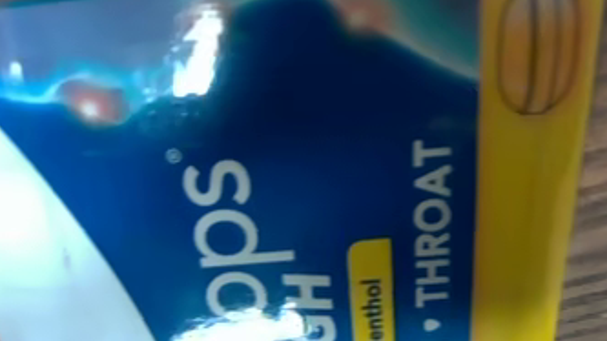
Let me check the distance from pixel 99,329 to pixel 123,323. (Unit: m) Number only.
0.004
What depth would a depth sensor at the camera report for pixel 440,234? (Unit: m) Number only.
0.073
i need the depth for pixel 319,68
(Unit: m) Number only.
0.065
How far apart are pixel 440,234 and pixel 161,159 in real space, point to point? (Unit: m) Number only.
0.035
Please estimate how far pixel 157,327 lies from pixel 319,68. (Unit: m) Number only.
0.041
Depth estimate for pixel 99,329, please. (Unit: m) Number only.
0.079
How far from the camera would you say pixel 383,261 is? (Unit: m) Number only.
0.075
